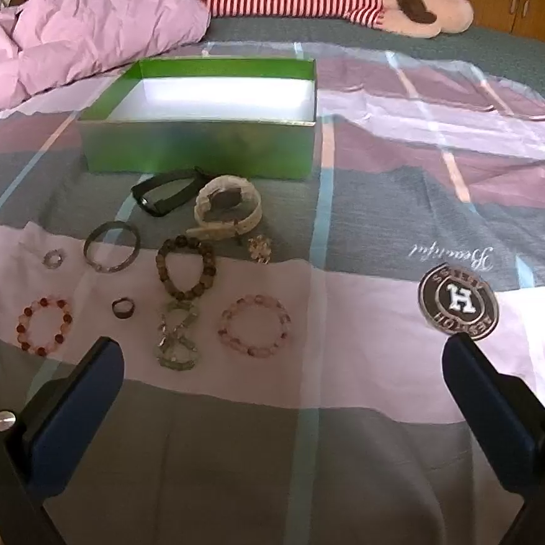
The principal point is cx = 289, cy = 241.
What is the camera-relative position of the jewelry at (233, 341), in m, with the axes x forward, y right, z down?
(0.277, -0.039, 0.085)

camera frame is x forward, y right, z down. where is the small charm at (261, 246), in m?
(0.342, -0.022, 0.016)

